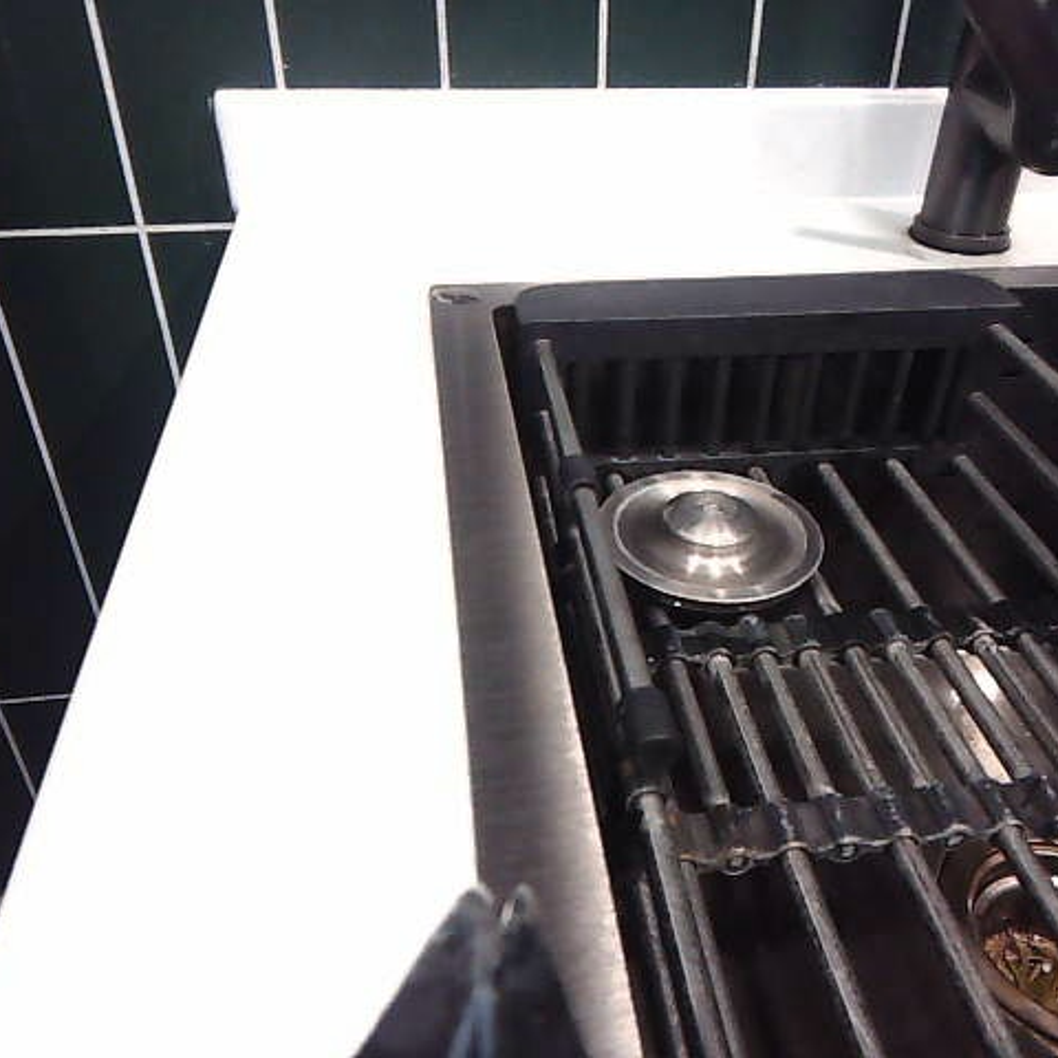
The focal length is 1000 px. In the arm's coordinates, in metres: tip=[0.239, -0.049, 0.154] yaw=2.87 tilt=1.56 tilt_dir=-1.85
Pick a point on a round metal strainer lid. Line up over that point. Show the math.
Round metal strainer lid: at (708, 538)
Going straight down, the gripper lands: below the image
Gap right in the image: about 0.049 m
Gap up in the image: about 0.253 m
Image right, in the arm's axes = (cos(yaw), sin(yaw)) = (cos(2.87), sin(2.87)) = (-0.963, 0.268)
Image up, in the arm's axes = (-sin(yaw), cos(yaw)) = (-0.268, -0.963)
Move = gap right * image right + gap up * image up = 0.049 * (-0.963, 0.268) + 0.253 * (-0.268, -0.963) = (-0.115, -0.231) m
New position = tip + move = (0.239, -0.049) + (-0.115, -0.231) = (0.124, -0.280) m
Distance to move = sqrt((-0.115)^2 + (-0.231)^2) = 0.258 m
Lined up before moving (within 0.02 m)? 0.258 >= 0.02, so no
